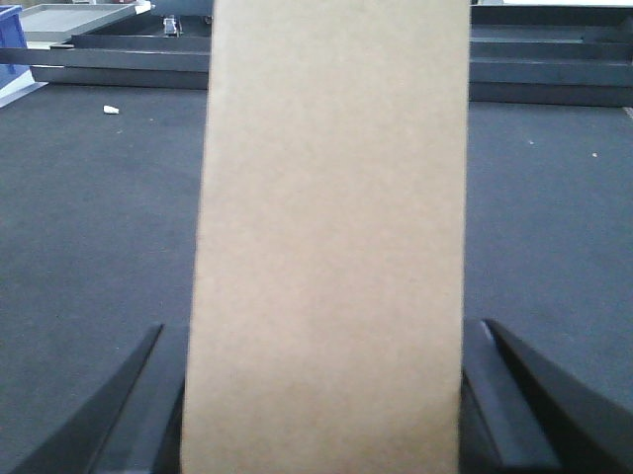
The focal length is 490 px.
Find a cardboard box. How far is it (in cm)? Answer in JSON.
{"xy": [330, 227], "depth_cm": 8.8}
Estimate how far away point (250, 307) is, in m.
0.086
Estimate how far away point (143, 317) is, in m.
0.535
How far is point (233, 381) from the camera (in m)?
0.085
